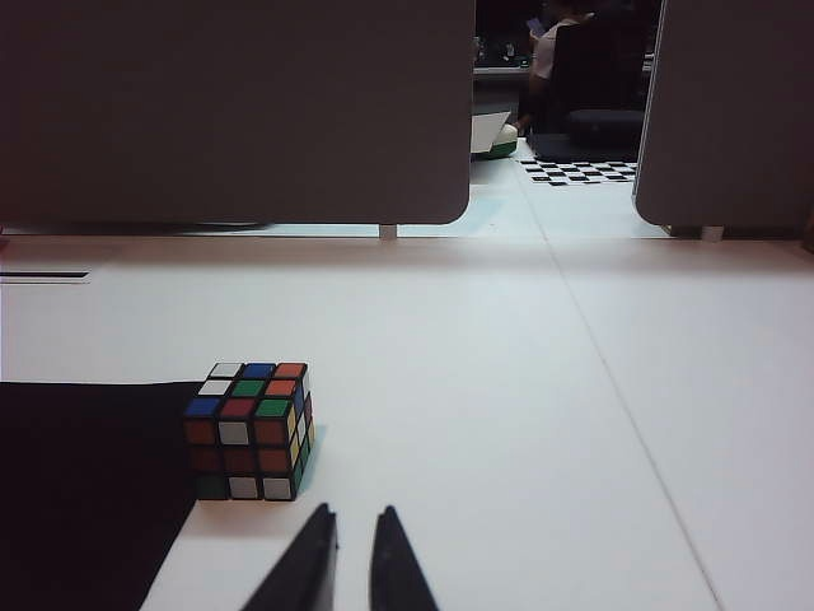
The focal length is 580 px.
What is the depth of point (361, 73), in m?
0.636
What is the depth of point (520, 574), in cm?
28.6
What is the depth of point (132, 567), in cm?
28.8
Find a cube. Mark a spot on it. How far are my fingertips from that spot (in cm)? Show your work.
Where the fingertips would meet: pixel (360, 529), depth ≈ 9.6 cm
Cube: pixel (249, 433), depth ≈ 31.0 cm
Forward = object depth − fingertip depth = 31.0 − 9.6 = 21.4 cm
Right of the fingertips ≈ -7.9 cm
Down from the fingertips ≈ 3.2 cm
Distance = √(forward² + right² + down²) = √(21.4² + (-7.9)² + 3.2²) = 23.0 cm
